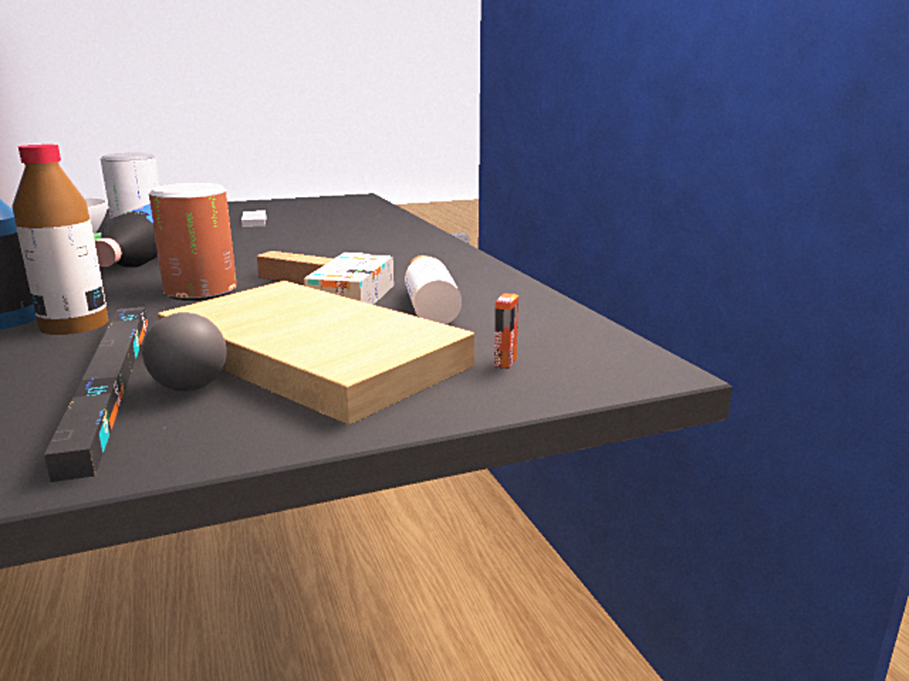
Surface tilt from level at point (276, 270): 90 deg
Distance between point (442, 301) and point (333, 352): 16 cm
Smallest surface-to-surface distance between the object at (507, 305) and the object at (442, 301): 9 cm
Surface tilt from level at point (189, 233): 90 deg
